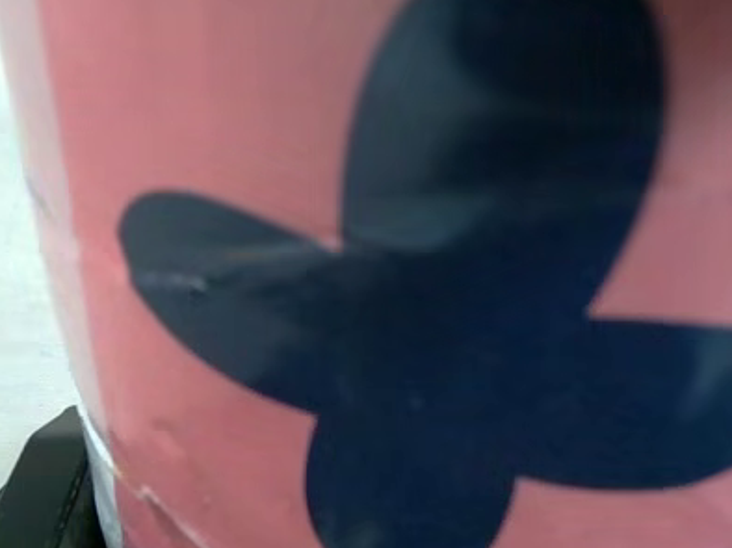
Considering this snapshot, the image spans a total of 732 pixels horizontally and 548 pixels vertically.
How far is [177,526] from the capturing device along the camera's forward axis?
0.054 m

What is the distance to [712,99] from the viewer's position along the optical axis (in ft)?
0.142

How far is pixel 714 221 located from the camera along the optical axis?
47 millimetres

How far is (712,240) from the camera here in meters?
0.047

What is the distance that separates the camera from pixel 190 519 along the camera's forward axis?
5.3 cm

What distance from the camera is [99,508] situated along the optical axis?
0.064 meters
